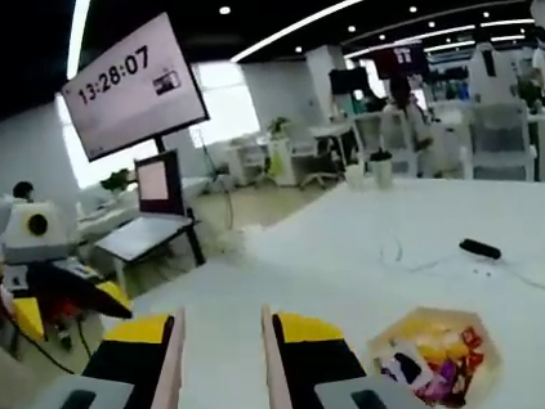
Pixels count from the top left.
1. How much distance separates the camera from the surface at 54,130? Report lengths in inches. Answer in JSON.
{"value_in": 125.6}
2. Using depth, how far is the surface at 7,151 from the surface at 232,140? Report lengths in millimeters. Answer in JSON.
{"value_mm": 4147}
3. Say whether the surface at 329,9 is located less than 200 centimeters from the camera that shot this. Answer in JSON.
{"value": false}
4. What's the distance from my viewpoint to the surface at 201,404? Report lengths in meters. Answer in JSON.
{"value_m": 0.328}
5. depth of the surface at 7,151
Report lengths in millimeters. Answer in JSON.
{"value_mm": 2653}
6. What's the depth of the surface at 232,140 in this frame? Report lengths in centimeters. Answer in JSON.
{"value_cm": 513.3}
